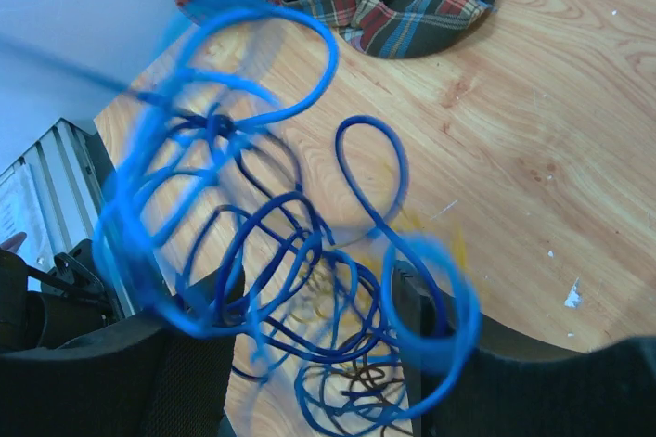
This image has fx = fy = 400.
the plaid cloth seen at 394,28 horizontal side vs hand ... right
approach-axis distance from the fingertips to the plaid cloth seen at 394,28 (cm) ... 25
